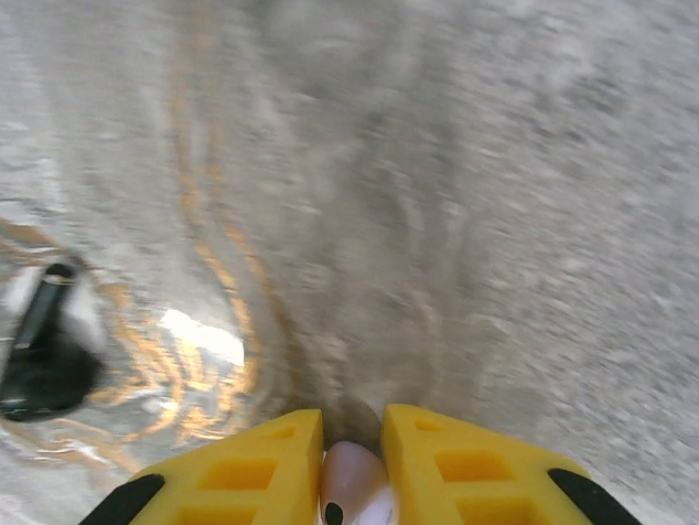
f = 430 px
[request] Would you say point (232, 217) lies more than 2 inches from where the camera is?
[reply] yes
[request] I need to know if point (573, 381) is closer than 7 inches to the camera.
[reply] yes
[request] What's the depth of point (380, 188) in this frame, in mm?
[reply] 78 millimeters
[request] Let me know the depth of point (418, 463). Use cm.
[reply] 6.6 centimeters
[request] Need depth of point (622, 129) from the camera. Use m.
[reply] 0.073 meters
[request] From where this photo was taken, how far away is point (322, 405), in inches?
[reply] 3.6 inches
